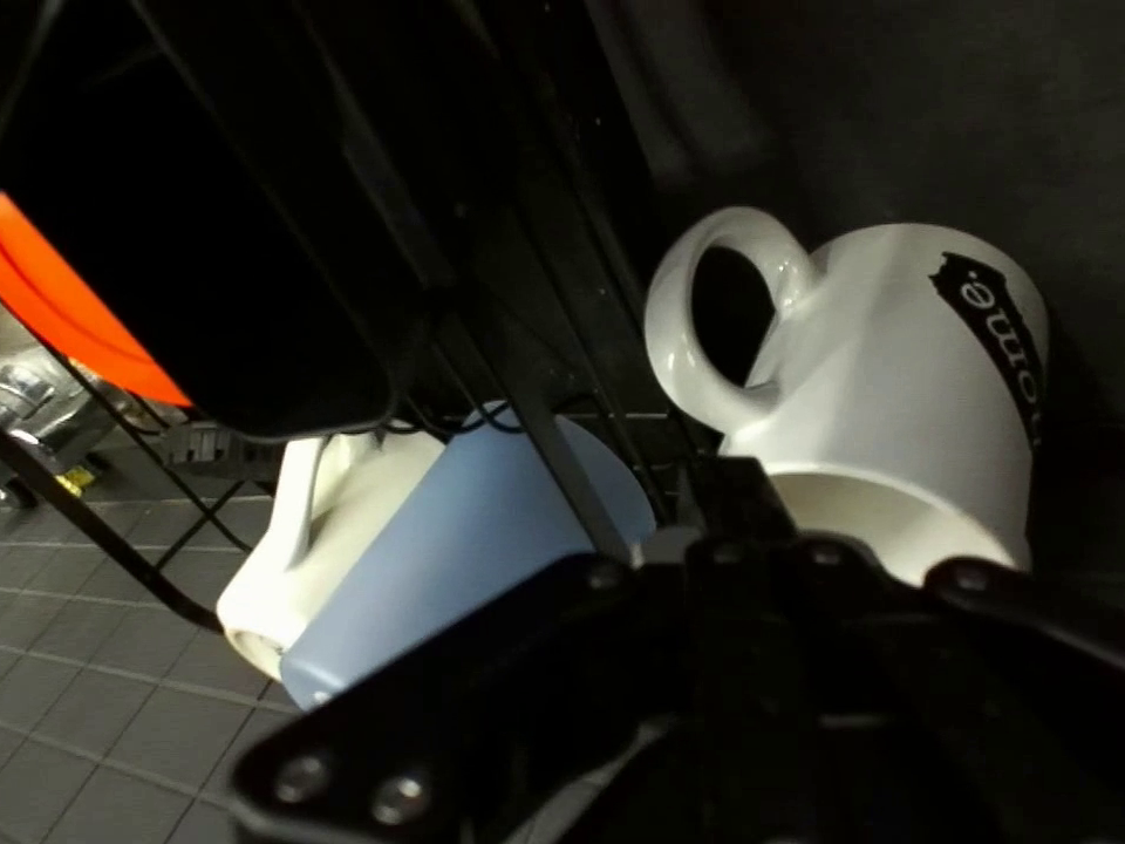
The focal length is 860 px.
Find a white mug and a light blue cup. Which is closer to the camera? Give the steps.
White mug: pixel (883, 412), depth: about 21.0 cm
Light blue cup: pixel (482, 525), depth: about 30.0 cm
Comparison: 21.0 < 30.0
Closer: white mug
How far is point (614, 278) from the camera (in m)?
0.270
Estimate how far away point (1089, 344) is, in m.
0.271
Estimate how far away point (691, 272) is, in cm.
23.7
